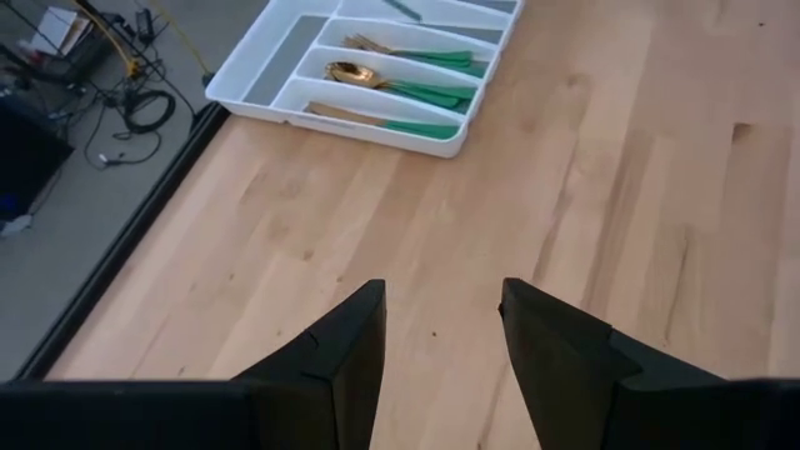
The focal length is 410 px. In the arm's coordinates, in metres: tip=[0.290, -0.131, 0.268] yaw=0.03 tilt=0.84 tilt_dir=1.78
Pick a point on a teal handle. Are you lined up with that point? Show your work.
Teal handle: pixel (438, 131)
Spot straight below the gripper: (478, 393)
Error right in the picture: about -0.023 m
Error up in the picture: about 0.290 m
Picture right, in the arm's axes = (cos(yaw), sin(yaw)) = (cos(0.03), sin(0.03)) = (1.000, 0.030)
Picture up, in the arm's axes = (-sin(yaw), cos(yaw)) = (-0.030, 1.000)
Move = error right * picture right + error up * picture up = -0.023 * (1.000, 0.030) + 0.290 * (-0.030, 1.000) = (-0.032, 0.289) m
New position = tip + move = (0.290, -0.131) + (-0.032, 0.289) = (0.258, 0.158) m
Length of the move = sqrt((-0.032)^2 + 0.289^2) = 0.291 m
Lined up (within 0.02 m)? 0.291 >= 0.02, so no
